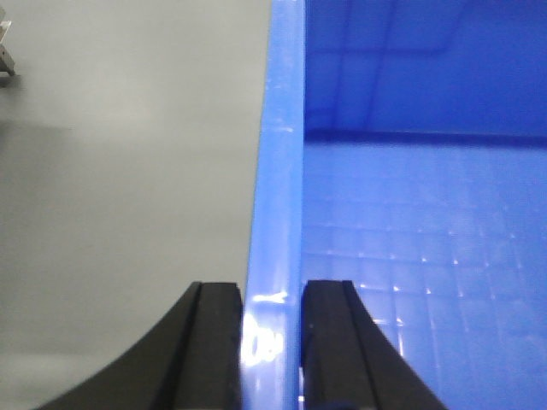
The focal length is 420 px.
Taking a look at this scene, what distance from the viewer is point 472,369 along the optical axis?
26.4cm

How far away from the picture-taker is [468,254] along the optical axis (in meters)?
0.277

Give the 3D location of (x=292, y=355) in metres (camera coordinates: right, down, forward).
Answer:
(0.008, 0.046, 0.114)

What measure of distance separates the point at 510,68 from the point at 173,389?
333 mm

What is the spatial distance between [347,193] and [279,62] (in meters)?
0.198

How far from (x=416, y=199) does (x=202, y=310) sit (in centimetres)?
24.6

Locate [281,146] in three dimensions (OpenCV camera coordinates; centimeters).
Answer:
(0.5, -1.1, 11.2)

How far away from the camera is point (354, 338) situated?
0.089 meters

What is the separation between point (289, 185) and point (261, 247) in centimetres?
1.8

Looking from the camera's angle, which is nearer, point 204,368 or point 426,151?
point 204,368

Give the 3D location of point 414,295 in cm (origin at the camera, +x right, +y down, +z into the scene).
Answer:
(9.7, 7.0, 27.4)

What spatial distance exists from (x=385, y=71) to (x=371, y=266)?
14.1cm

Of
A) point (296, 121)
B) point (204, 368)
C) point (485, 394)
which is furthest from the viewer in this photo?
point (485, 394)

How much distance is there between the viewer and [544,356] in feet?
0.870

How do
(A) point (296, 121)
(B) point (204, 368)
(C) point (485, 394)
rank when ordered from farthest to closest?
(C) point (485, 394)
(A) point (296, 121)
(B) point (204, 368)

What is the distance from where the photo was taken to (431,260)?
10.79 inches

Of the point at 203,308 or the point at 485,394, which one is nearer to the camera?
the point at 203,308

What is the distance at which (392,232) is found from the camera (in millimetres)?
307

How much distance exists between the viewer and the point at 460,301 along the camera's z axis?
269 millimetres

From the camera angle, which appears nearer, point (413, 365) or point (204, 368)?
point (204, 368)

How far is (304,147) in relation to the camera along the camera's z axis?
35.7cm

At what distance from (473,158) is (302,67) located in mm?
234

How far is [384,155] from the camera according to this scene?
31.7 centimetres
